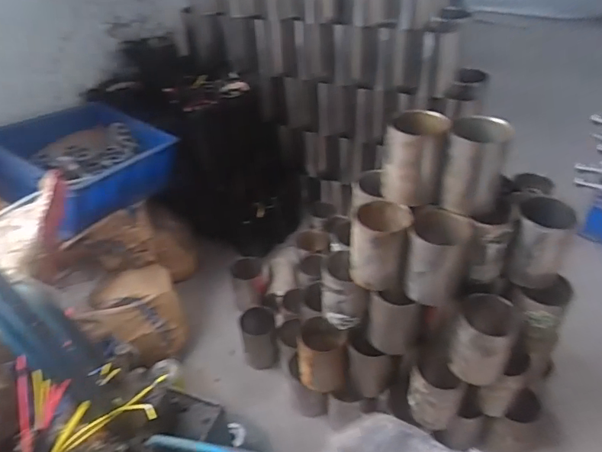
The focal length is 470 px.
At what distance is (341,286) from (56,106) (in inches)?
36.57

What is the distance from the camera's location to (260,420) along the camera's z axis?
3.533 feet

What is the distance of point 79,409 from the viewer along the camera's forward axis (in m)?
0.64

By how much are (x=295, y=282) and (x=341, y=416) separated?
387 millimetres

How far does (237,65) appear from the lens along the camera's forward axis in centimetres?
144.0

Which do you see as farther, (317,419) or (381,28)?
(381,28)

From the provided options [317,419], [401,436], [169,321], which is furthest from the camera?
[169,321]

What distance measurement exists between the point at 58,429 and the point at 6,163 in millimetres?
722

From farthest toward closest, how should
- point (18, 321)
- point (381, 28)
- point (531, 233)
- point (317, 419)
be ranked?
point (381, 28) → point (317, 419) → point (531, 233) → point (18, 321)

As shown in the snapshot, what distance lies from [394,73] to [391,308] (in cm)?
72.7

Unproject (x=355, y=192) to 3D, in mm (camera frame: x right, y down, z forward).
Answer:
(97, -61, 852)

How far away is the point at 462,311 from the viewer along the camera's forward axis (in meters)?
0.80

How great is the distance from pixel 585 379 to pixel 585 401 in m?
0.04

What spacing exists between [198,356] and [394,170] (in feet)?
2.56

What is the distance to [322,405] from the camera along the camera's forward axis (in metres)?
1.02

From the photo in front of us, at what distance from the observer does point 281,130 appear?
1.56 m

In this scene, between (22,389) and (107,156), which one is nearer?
(22,389)

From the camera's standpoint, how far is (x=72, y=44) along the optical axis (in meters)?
1.23

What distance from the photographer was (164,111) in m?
1.38

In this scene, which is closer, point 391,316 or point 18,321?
point 18,321

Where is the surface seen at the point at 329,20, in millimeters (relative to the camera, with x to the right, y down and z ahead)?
(75, -556, 1277)

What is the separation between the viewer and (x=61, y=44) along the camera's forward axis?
1.21m

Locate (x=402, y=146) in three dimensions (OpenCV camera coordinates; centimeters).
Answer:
(16.1, -12.7, 75.4)
